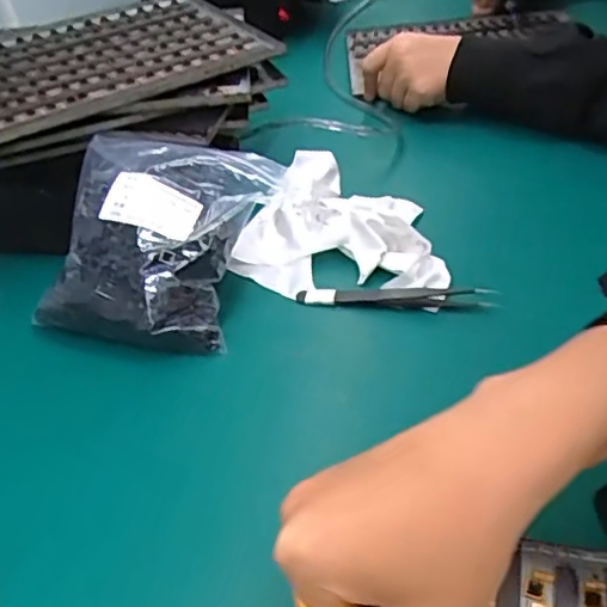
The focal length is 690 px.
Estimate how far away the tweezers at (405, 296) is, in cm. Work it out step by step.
Opposite edges: (294, 298), (491, 298)
True size across the view ≈ 12.9 cm
Size in the image = 491 - 294 = 197 px
Depth = focal length × true size / size in the image = 690 × 12.9 / 197 = 45.2 cm
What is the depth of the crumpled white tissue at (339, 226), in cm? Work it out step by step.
Opposite edges: (227, 265), (446, 265)
True size across the view ≈ 16.5 cm
Size in the image = 446 - 227 = 219 px
Depth = focal length × true size / size in the image = 690 × 16.5 / 219 = 52.0 cm
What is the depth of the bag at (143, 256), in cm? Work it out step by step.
Opposite edges: (192, 143), (127, 344)
True size across the view ≈ 14.5 cm
Size in the image = √((192 - 127)² + (344 - 143)²) = 211 px
Depth = focal length × true size / size in the image = 690 × 14.5 / 211 = 47.4 cm
